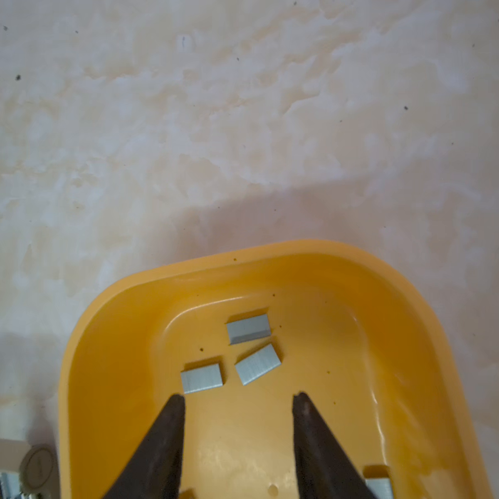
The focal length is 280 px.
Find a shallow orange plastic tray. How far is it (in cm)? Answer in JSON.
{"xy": [107, 329], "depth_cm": 14.1}
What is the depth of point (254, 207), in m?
0.189
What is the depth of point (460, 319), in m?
0.153
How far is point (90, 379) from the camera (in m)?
0.138
